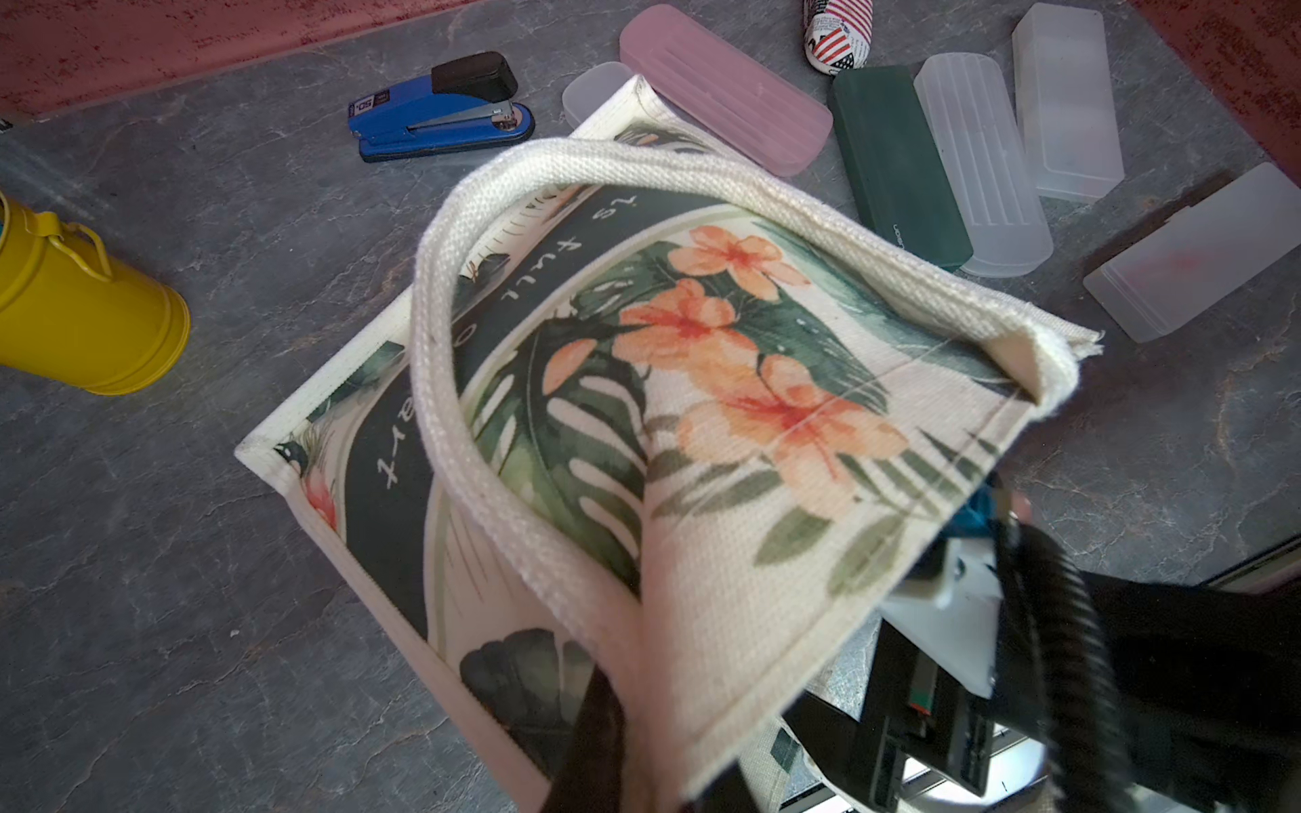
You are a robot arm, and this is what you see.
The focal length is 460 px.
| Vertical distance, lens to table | 34 centimeters |
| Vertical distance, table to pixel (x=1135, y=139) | 0 centimeters |
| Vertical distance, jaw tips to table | 23 centimeters |
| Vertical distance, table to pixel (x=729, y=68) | 2 centimeters |
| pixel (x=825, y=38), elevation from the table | 3 centimeters |
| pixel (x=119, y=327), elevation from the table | 4 centimeters |
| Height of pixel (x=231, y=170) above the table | 0 centimeters |
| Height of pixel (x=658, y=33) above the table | 2 centimeters |
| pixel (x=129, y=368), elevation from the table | 2 centimeters |
